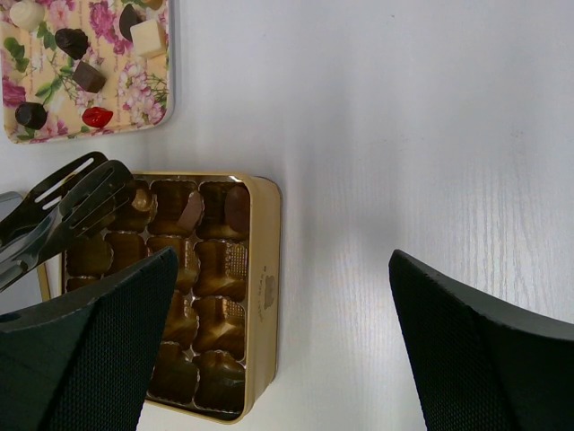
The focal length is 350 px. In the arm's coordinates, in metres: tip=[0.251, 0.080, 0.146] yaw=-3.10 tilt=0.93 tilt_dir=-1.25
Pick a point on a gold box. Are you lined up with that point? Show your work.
Gold box: at (220, 334)
Going straight down, the gripper lands at: (343, 239)
Error right in the image: about -0.096 m
Error up in the image: about -0.079 m
Image right, in the arm's axes = (cos(yaw), sin(yaw)) = (cos(-3.10), sin(-3.10)) = (-0.999, -0.042)
Image up, in the arm's axes = (-sin(yaw), cos(yaw)) = (0.042, -0.999)
Move = error right * image right + error up * image up = -0.096 * (-0.999, -0.042) + (-0.079) * (0.042, -0.999) = (0.093, 0.083) m
New position = tip + move = (0.251, 0.080) + (0.093, 0.083) = (0.344, 0.163) m
Length of the move = sqrt(0.093^2 + 0.083^2) = 0.125 m
Lined up (within 0.02 m)? 0.125 >= 0.02, so no
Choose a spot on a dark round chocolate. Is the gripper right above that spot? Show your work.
Dark round chocolate: at (30, 114)
Going straight down, the gripper lands at: (343, 239)
Error right in the image: about -0.319 m
Error up in the image: about 0.122 m
Image right, in the arm's axes = (cos(yaw), sin(yaw)) = (cos(-3.10), sin(-3.10)) = (-0.999, -0.042)
Image up, in the arm's axes = (-sin(yaw), cos(yaw)) = (0.042, -0.999)
Move = error right * image right + error up * image up = -0.319 * (-0.999, -0.042) + 0.122 * (0.042, -0.999) = (0.324, -0.108) m
New position = tip + move = (0.251, 0.080) + (0.324, -0.108) = (0.575, -0.028) m
Length of the move = sqrt(0.324^2 + (-0.108)^2) = 0.342 m
Lined up (within 0.02 m)? 0.342 >= 0.02, so no
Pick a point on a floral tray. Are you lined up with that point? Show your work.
Floral tray: at (37, 67)
Going straight down, the gripper lands at: (343, 239)
Error right in the image: about -0.326 m
Error up in the image: about 0.176 m
Image right, in the arm's axes = (cos(yaw), sin(yaw)) = (cos(-3.10), sin(-3.10)) = (-0.999, -0.042)
Image up, in the arm's axes = (-sin(yaw), cos(yaw)) = (0.042, -0.999)
Move = error right * image right + error up * image up = -0.326 * (-0.999, -0.042) + 0.176 * (0.042, -0.999) = (0.333, -0.162) m
New position = tip + move = (0.251, 0.080) + (0.333, -0.162) = (0.584, -0.082) m
Length of the move = sqrt(0.333^2 + (-0.162)^2) = 0.370 m
Lined up (within 0.02 m)? 0.370 >= 0.02, so no
